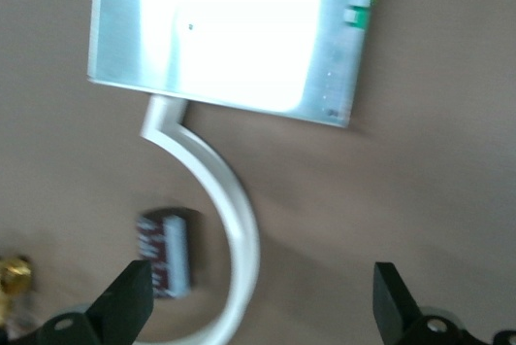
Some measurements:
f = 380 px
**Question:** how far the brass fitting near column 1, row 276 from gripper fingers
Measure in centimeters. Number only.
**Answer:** 19.4

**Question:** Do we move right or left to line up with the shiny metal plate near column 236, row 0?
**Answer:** left

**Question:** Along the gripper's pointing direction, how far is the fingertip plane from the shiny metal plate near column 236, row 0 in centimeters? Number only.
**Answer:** 1.6

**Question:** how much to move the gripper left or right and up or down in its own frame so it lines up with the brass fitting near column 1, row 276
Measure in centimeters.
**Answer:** 17.6 left, 3.3 down

